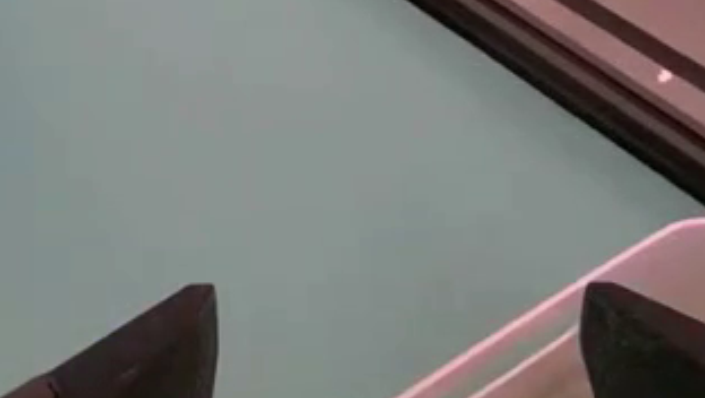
Q: Find the pale tray and give the pixel. Answer in JSON.
A: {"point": [507, 387]}
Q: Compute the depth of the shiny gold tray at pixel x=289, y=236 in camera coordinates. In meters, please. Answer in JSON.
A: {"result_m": null}
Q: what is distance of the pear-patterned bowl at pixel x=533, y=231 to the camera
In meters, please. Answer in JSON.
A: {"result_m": null}
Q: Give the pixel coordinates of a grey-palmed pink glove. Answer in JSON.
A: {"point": null}
